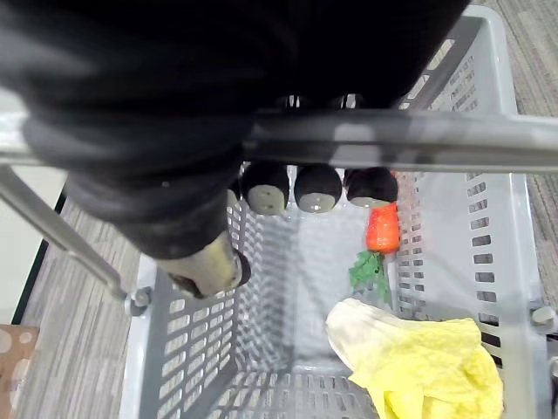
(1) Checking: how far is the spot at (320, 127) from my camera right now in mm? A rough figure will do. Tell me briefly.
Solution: Depth: 74 mm.
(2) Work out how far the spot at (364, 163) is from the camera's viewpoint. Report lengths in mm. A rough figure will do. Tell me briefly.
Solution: It's about 79 mm away.
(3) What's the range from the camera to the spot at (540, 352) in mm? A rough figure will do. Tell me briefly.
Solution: About 154 mm from the camera.
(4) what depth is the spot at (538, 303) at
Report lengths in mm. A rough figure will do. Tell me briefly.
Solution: 162 mm from the camera.
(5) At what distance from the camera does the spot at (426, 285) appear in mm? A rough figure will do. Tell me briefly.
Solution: Roughly 284 mm.
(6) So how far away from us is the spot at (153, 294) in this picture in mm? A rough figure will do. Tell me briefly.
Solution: Roughly 177 mm from the viewpoint.
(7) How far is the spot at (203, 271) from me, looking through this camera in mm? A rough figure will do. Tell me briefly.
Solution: 84 mm from the camera.
